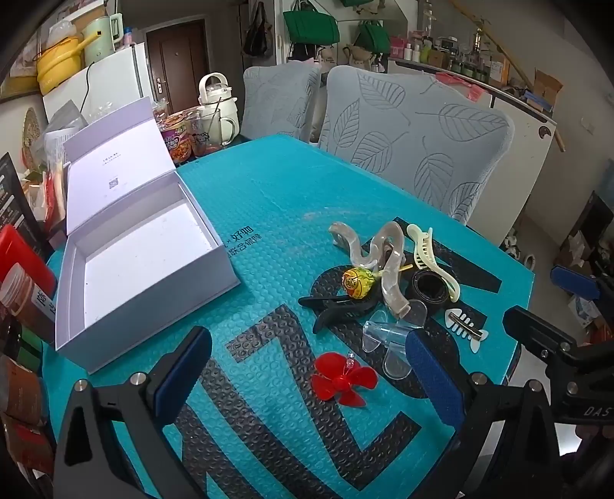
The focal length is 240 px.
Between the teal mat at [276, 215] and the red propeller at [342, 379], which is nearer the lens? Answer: The red propeller is closer to the camera.
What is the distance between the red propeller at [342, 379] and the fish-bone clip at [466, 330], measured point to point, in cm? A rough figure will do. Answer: 14cm or so.
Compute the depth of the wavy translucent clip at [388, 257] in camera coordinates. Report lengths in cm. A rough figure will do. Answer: Estimated at 22cm.
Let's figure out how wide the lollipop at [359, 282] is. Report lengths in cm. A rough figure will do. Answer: I'd say 3cm.
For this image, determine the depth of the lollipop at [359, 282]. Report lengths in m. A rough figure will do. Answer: About 0.19m.
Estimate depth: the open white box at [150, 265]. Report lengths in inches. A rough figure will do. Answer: I'd estimate 10in.
